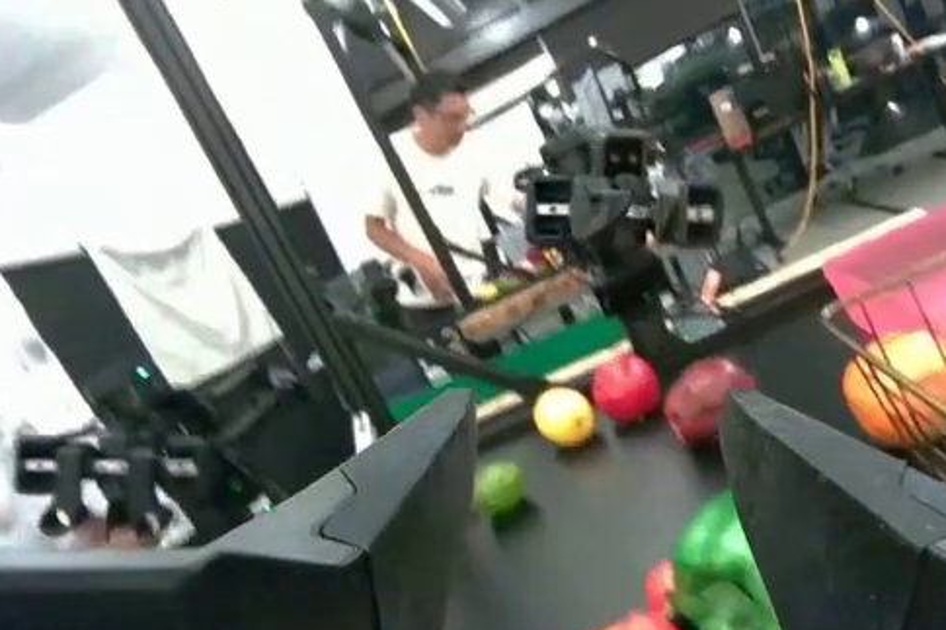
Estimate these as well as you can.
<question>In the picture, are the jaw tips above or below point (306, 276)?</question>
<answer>below</answer>
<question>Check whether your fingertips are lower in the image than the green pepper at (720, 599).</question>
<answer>no</answer>
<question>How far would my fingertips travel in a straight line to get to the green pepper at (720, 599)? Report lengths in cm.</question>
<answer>23.6</answer>
